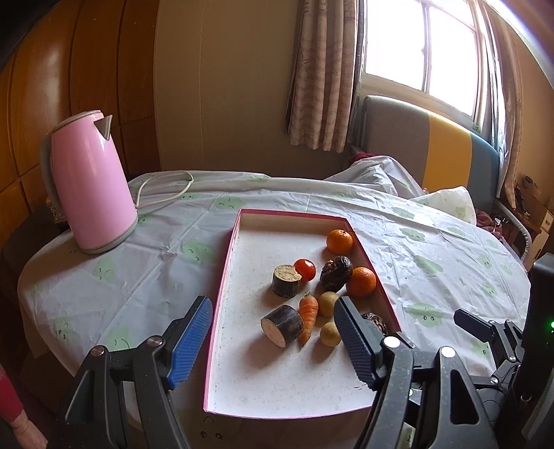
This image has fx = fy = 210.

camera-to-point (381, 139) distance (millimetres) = 915
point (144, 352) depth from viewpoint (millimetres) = 65
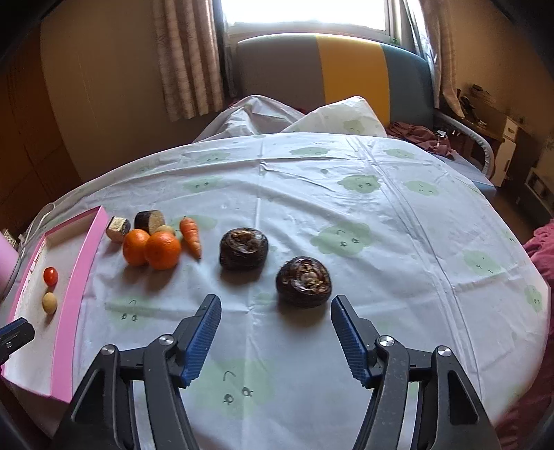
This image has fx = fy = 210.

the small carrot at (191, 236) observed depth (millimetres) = 216
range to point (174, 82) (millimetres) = 744
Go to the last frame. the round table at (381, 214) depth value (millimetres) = 234
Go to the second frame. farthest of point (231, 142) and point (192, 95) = point (192, 95)
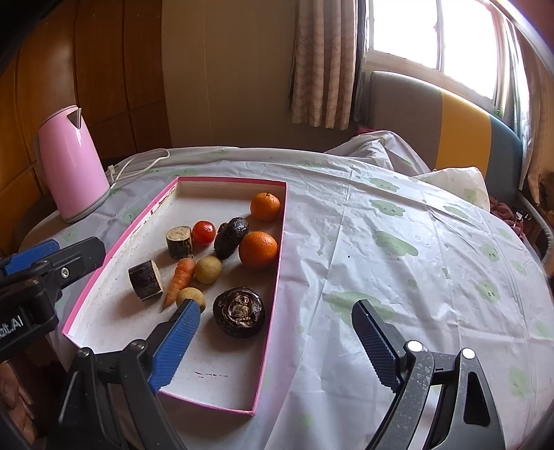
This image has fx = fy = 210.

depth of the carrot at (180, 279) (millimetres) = 189
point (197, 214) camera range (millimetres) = 292
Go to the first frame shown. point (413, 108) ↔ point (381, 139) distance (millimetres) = 312
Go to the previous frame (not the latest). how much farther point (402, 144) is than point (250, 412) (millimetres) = 274
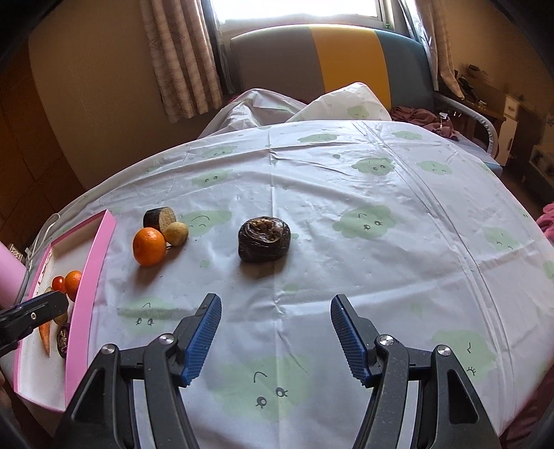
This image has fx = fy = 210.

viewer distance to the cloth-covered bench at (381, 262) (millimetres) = 163
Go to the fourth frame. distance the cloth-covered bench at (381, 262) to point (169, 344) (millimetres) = 163
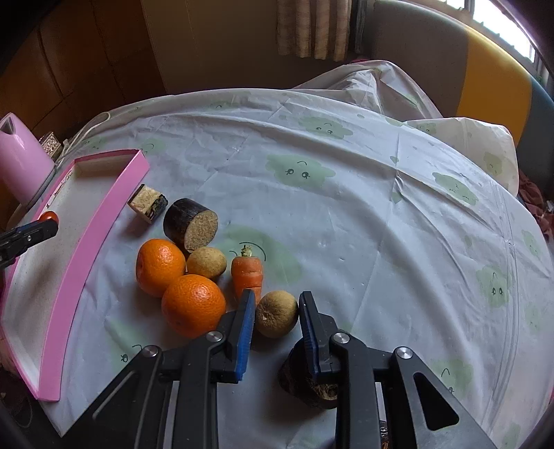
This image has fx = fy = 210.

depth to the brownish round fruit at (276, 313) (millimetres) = 111
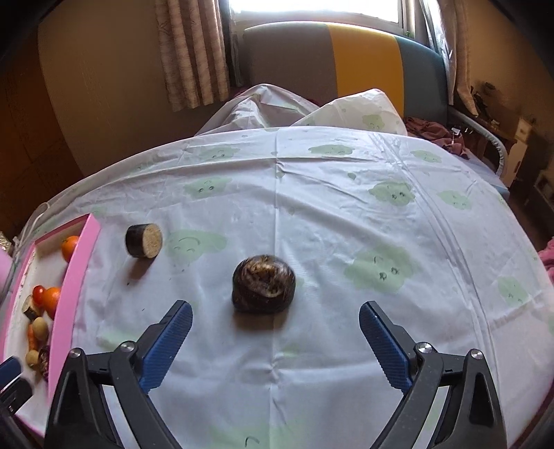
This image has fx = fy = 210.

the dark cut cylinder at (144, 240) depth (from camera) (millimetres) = 175
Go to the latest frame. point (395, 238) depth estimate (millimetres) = 185
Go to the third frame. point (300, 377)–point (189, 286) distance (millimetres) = 136
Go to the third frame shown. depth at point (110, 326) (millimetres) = 152
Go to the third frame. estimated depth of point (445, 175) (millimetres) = 491
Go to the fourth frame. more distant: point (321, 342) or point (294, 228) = point (294, 228)
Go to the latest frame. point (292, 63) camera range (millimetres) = 670
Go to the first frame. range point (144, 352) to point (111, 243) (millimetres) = 327
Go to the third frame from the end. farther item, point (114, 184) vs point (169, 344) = point (114, 184)
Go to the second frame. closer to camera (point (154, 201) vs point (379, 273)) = point (379, 273)
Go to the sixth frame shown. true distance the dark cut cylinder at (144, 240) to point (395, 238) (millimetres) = 242
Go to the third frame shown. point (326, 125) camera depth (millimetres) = 953
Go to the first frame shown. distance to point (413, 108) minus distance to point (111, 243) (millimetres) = 516
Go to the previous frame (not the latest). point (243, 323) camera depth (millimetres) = 89
